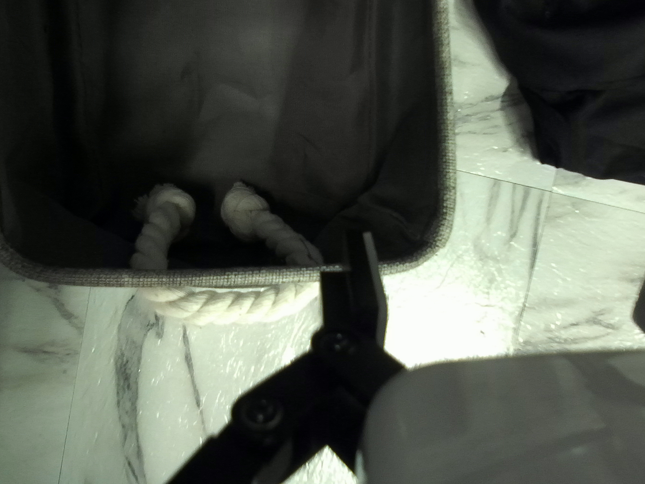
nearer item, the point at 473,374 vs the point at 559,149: the point at 473,374
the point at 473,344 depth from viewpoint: 36.9 cm
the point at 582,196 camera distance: 37.7 cm
